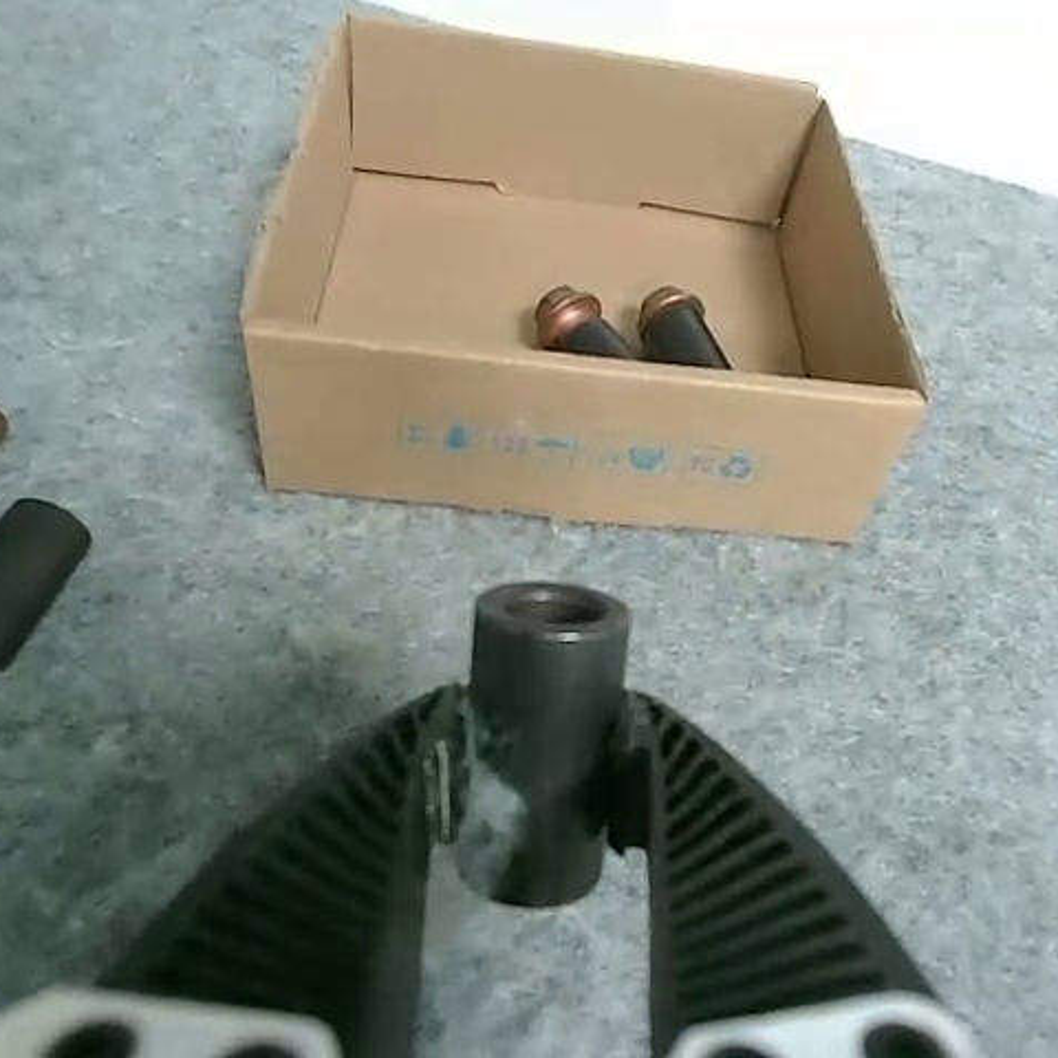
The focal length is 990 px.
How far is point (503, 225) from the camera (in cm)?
32.7
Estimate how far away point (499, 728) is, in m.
0.120
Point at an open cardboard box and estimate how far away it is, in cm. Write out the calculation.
Location: (567, 452)
Opposite edges: (258, 243), (896, 310)
Span in pixels = √((896 - 258)² + (310 - 243)²) = 642 px
Physical span ≈ 15.4 cm
Depth = focal length · physical span / span in pixels = 990 · 15.4 / 642 = 23.7 cm
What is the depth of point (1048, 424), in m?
0.306
